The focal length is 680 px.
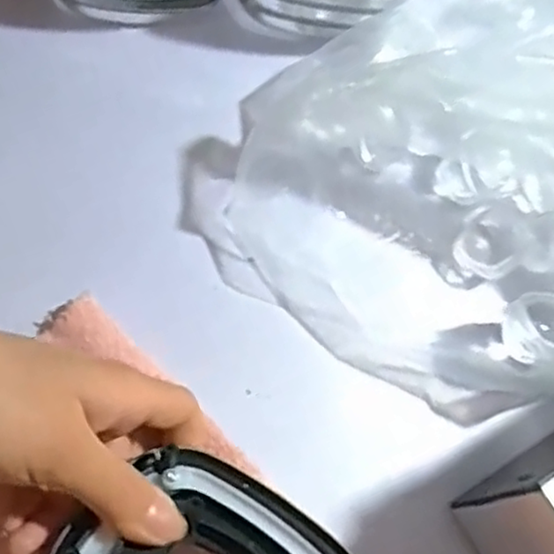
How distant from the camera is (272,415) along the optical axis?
1.950ft

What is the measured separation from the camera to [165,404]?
29.1cm

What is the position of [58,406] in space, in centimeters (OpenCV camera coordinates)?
(-8.0, 4.7, 24.4)

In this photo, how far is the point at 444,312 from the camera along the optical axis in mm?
395

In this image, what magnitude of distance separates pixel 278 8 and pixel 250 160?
0.106 meters

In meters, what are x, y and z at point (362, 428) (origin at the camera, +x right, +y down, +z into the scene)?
(0.068, 0.125, 0.588)

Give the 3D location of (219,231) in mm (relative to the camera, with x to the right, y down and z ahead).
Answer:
(-33, -26, 383)

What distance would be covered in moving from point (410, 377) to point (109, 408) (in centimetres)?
17.1

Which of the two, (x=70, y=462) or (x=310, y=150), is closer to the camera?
(x=70, y=462)

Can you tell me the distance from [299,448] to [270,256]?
0.262 metres

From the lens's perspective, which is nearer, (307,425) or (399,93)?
(399,93)

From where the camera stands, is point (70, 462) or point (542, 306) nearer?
point (70, 462)

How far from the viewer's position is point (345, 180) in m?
0.423

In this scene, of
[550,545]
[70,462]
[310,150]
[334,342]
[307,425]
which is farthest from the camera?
[307,425]

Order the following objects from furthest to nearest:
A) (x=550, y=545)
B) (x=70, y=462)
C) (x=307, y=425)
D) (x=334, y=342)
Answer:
(x=307, y=425), (x=334, y=342), (x=550, y=545), (x=70, y=462)

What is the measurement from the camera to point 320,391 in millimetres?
593

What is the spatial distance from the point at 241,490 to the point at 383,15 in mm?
290

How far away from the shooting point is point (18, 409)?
23.6 cm

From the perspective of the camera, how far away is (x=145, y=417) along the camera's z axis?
0.935 ft

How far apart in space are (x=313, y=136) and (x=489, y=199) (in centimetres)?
11.2

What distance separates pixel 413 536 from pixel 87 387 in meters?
0.179

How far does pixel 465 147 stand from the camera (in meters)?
0.418

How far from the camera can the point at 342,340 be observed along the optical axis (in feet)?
1.224
